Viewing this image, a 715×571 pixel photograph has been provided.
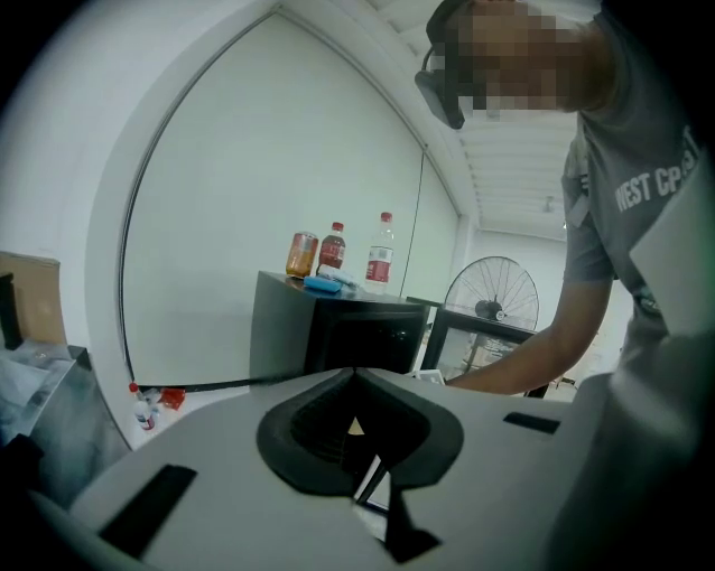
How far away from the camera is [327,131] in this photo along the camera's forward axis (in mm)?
694

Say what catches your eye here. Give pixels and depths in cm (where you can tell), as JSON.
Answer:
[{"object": "orange can", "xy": [303, 255], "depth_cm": 39.4}, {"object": "dark bottle", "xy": [333, 249], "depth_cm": 39.6}, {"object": "clear bottle", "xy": [380, 251]}]

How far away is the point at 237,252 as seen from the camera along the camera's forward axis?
56.7cm

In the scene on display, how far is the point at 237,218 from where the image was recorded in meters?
0.54

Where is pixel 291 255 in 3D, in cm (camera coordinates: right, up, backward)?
(-16.0, 7.3, -39.4)

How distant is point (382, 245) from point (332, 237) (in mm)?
132

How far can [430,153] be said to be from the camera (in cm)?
145.5

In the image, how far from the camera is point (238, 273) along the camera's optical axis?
1.918ft

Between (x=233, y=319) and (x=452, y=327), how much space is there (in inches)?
30.79

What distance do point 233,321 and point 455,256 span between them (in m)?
2.96

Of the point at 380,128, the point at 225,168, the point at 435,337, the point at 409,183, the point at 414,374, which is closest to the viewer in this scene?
the point at 414,374

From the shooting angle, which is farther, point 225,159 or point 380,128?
point 380,128

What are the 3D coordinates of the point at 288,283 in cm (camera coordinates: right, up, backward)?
(-11.9, 0.3, -28.0)

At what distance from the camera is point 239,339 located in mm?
623

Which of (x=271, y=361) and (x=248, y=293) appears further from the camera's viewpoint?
(x=248, y=293)

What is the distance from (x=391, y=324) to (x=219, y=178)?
0.78m

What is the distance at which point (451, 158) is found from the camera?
1.47 meters

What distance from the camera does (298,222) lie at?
71.7 cm
